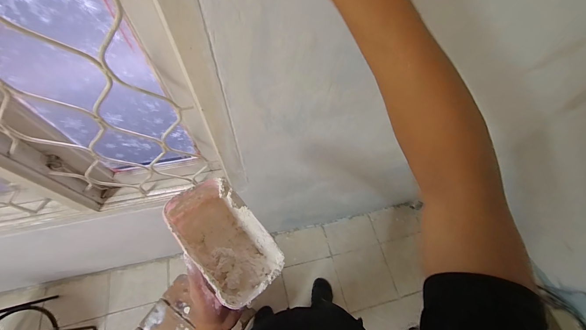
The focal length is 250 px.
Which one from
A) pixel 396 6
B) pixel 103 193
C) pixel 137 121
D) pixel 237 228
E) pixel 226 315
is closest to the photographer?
pixel 396 6

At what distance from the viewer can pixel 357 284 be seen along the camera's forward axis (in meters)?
1.33

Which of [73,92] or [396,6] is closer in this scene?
[396,6]

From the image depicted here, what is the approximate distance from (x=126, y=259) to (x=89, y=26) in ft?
4.22

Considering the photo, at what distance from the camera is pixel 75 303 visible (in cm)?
125.4

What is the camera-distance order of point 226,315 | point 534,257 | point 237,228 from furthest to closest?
point 534,257 → point 237,228 → point 226,315

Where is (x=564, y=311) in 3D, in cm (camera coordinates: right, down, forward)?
(110.4, 59.6, 101.6)

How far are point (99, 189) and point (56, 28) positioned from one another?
486 mm

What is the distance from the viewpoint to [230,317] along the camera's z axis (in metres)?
0.39

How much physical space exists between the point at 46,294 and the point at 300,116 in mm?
1610

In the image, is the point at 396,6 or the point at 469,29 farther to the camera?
the point at 469,29

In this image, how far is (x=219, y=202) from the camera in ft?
1.51

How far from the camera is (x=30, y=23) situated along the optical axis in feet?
1.17

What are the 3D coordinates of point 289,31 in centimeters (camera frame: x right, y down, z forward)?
(-0.5, -19.4, 36.4)

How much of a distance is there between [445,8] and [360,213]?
127.0 cm

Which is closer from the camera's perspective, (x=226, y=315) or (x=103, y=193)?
(x=226, y=315)

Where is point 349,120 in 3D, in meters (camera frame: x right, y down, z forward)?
(0.138, -0.110, 0.611)

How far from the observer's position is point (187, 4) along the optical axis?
0.30 metres

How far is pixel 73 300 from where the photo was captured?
1258 mm

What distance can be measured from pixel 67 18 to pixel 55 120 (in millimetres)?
251

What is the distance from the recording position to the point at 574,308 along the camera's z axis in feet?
3.28

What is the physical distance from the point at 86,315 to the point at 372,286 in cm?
144.5

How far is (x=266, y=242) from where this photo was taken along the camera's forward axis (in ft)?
1.32
